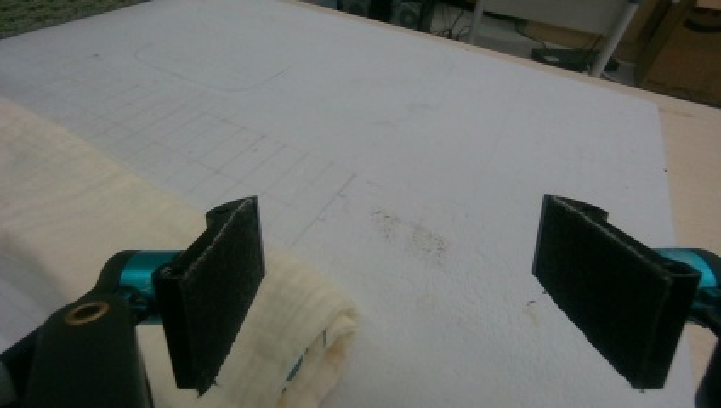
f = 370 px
1. How far does pixel (521, 96) sit from the towel @ (102, 230) in centimetres? A rough figure will do.
34 centimeters
2. As seen in the photo, which lies farther from the camera: the towel @ (102, 230) or pixel (194, 136)?
Pixel (194, 136)
3. I want to know how far pixel (471, 153) is from the camera. Use centimetres. A rough figure will do.
28 centimeters
4. Would you say pixel (79, 186) is behind pixel (227, 254), depth-wise, from the camera's view?
Yes
5. Which has the larger distance to the camera, pixel (553, 305) or pixel (706, 201)?
Pixel (706, 201)
6. Find the depth of pixel (521, 96). Use centimetres. A rough figure will do.
35 centimeters
